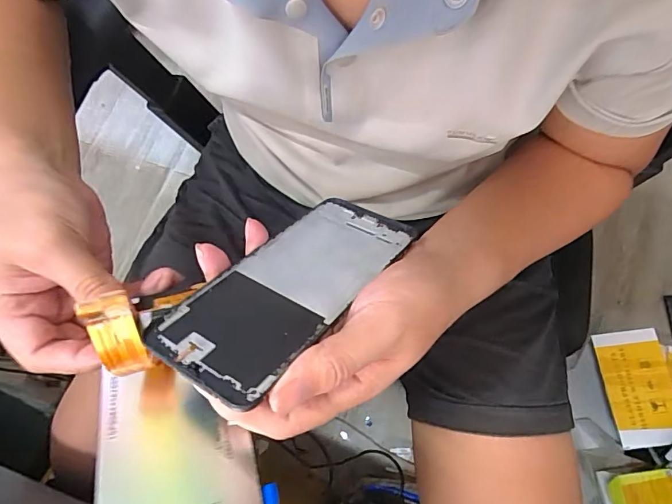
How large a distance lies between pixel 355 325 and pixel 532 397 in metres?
0.225

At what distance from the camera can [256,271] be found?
268 mm

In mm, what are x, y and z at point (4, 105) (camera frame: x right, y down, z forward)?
(-231, -102, 335)

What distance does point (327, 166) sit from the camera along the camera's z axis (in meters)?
0.403

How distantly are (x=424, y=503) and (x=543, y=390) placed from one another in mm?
148

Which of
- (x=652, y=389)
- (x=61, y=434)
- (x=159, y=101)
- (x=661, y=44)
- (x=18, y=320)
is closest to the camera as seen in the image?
(x=661, y=44)

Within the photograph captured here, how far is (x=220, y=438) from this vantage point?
0.765ft

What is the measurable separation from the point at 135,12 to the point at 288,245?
212 millimetres

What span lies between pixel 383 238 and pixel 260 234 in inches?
3.06

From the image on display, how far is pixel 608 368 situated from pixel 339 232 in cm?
73.1

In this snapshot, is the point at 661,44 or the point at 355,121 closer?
the point at 661,44

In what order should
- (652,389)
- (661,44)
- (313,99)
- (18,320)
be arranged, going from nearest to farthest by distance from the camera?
(661,44) → (18,320) → (313,99) → (652,389)

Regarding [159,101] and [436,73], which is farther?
[159,101]

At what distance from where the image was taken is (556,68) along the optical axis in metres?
0.238

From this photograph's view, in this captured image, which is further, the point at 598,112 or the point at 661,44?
the point at 598,112

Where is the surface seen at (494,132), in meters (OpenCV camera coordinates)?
(0.104, -0.078, 0.291)

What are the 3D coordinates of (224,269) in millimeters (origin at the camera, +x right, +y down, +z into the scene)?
(-63, 10, 265)

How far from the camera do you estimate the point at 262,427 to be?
0.740 ft

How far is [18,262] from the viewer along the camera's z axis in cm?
27.1

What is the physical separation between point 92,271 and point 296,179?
19.3cm

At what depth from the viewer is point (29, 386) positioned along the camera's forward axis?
810 mm

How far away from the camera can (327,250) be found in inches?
11.22

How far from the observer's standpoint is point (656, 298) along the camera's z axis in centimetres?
91.1
